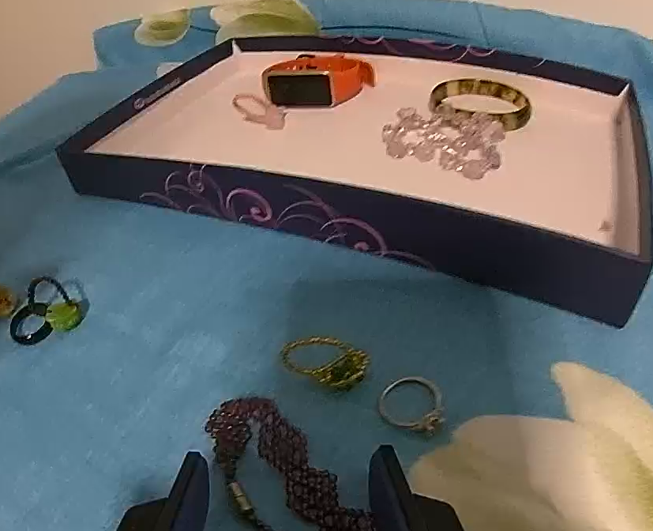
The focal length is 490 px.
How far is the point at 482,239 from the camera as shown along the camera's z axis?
0.512 feet

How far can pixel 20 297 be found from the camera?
0.200 m

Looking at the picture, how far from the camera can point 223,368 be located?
0.155 m

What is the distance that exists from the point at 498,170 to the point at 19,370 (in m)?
0.233

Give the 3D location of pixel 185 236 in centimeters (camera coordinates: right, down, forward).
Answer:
(-6.3, -1.4, 21.3)

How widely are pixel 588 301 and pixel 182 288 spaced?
0.499 ft

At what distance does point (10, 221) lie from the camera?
0.257 metres

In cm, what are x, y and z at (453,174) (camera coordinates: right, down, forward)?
(6.0, -4.4, 22.3)

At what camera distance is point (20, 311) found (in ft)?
0.614

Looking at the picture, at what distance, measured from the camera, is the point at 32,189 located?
284mm

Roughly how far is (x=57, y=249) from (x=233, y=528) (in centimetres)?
17.9

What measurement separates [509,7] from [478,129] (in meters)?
0.178

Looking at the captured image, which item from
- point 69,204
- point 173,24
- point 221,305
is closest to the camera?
point 221,305

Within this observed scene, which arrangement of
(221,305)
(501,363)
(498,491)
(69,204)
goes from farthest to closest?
1. (69,204)
2. (221,305)
3. (501,363)
4. (498,491)

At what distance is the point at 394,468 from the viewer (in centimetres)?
9.7

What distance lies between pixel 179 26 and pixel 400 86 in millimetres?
294

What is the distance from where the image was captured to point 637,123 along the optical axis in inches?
8.13

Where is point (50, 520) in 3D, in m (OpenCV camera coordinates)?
(-0.086, 0.076, 0.117)

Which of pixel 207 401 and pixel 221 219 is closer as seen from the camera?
pixel 207 401

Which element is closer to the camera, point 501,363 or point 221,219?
point 501,363

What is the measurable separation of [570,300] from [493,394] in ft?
0.152

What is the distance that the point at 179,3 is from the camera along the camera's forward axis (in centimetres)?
47.0

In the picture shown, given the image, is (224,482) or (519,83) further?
(519,83)
